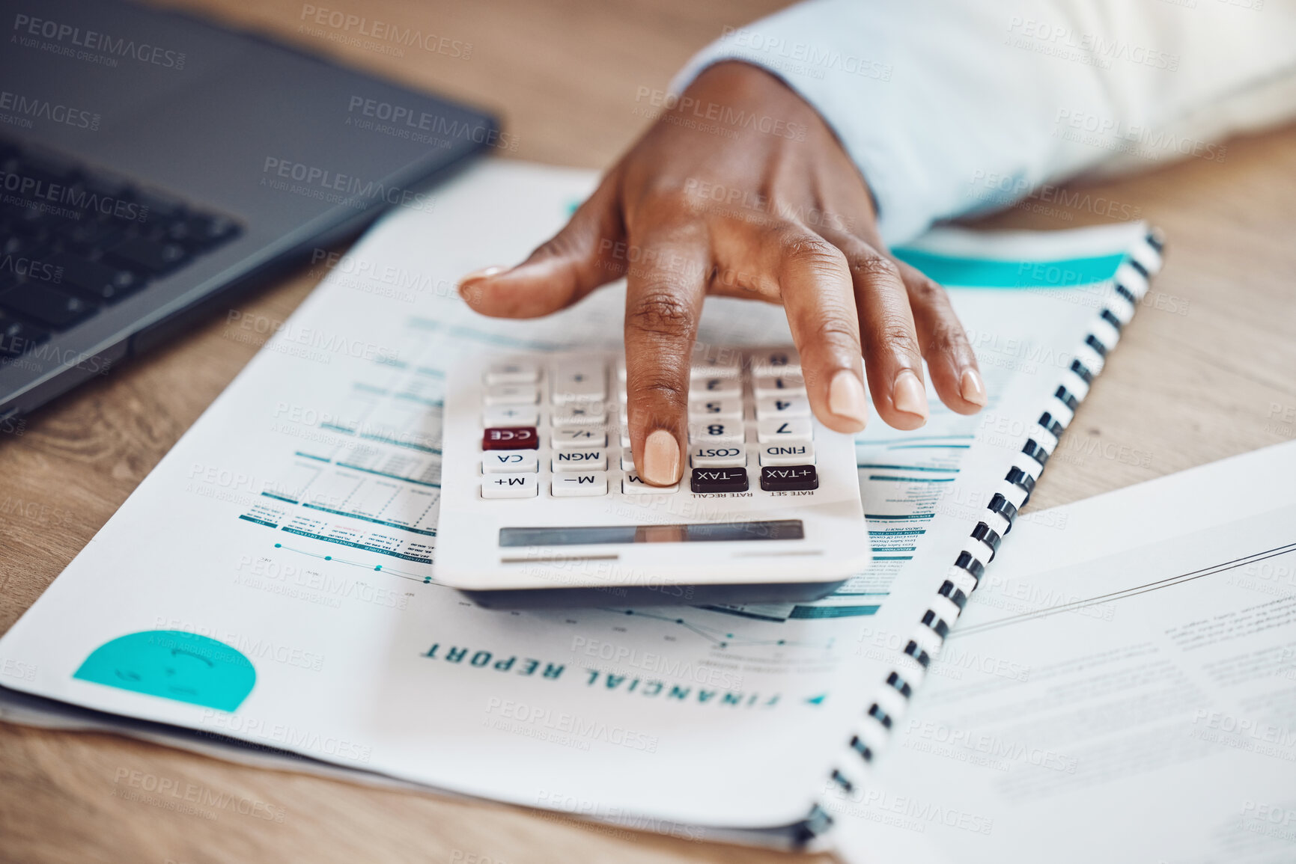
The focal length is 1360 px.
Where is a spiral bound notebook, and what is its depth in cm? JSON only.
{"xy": [994, 515], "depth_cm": 39.1}
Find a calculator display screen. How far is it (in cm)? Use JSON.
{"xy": [652, 532], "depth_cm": 36.8}
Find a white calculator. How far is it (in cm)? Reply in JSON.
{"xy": [626, 526], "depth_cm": 37.1}
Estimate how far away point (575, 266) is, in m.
0.46
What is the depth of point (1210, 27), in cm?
51.4
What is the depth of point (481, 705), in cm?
35.4
